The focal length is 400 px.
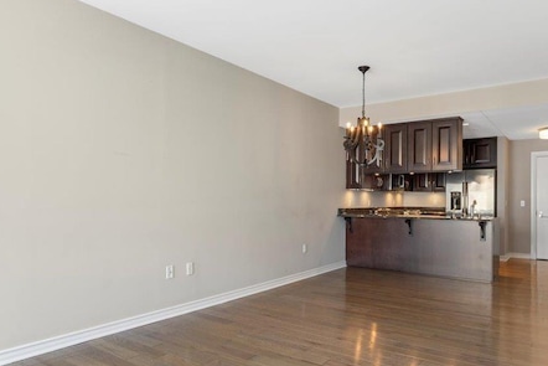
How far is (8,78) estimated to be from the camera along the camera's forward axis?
9.73 feet

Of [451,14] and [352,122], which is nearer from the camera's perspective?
[451,14]

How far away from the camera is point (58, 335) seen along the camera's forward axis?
3.09 m

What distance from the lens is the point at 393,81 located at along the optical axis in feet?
16.6

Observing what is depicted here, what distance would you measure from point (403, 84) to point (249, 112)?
2.06 m

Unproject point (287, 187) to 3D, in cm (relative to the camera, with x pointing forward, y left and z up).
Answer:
(544, -19, -8)

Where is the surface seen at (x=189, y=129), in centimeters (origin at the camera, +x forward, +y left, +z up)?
(415, 85, 53)

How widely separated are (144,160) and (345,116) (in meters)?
3.79

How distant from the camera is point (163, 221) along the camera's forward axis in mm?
3853

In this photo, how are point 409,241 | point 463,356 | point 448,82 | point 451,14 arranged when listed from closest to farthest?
point 463,356, point 451,14, point 448,82, point 409,241

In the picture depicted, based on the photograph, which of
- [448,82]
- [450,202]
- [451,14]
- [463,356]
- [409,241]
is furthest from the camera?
[450,202]

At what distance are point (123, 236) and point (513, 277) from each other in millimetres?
5363

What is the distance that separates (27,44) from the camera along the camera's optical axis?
3083mm

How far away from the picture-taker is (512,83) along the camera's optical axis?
4939 millimetres

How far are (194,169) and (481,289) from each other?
381 centimetres

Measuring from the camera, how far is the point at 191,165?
415 cm

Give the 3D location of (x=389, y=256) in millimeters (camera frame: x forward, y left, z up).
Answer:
(6160, -1862, -1174)

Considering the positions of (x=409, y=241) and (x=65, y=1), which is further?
(x=409, y=241)

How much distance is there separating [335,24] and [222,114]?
1.60 m

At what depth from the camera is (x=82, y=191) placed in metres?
3.29

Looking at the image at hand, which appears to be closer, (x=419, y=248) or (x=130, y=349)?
(x=130, y=349)

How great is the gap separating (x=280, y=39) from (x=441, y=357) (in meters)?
3.13

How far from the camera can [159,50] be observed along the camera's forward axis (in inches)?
155
